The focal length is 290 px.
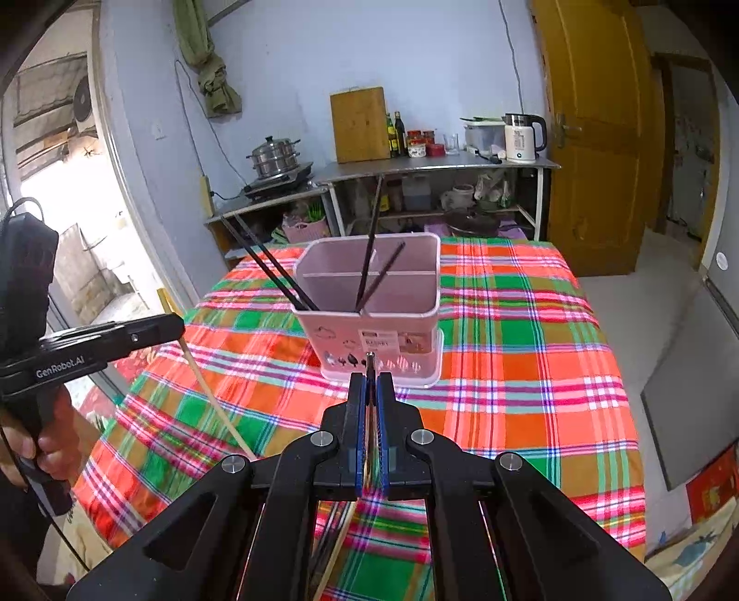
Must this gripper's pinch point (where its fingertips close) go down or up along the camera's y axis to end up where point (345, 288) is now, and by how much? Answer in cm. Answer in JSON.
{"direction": "up", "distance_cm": 6.0}

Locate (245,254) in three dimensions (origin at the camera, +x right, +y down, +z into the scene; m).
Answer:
(-0.700, -0.323, 1.514)

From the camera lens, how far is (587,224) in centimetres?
122.1

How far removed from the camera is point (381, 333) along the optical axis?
0.890ft

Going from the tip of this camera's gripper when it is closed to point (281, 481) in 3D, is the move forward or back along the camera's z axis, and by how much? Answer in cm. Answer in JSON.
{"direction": "back", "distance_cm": 6.9}

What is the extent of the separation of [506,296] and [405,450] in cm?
36.8

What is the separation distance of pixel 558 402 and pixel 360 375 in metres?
0.256

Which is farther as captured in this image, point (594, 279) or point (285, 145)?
point (594, 279)

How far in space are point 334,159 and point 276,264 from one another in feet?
5.100

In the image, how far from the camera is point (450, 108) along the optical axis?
1.273 m

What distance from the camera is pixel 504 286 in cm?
39.9

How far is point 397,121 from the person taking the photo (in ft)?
4.396

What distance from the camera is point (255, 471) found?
69mm

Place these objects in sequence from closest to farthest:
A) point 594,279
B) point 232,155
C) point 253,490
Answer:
point 253,490 → point 594,279 → point 232,155

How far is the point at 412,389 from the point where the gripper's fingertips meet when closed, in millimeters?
197

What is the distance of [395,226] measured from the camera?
1709 millimetres

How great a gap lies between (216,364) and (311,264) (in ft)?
0.765

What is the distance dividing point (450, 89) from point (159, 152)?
1586 millimetres

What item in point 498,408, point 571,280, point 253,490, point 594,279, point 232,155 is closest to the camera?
point 253,490

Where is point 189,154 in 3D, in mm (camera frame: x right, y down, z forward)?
(-961, -837, 1140)

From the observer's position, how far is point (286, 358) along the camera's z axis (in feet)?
1.252

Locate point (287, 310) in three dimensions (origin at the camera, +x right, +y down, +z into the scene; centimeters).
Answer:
(-13.3, 0.1, 46.1)

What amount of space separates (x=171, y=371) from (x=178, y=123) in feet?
4.666

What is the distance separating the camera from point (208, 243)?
1397 millimetres

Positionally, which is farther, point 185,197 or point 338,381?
point 185,197

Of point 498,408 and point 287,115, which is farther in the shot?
point 287,115

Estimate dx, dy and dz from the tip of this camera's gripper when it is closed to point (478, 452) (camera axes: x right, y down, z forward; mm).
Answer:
(105, 100, 105)
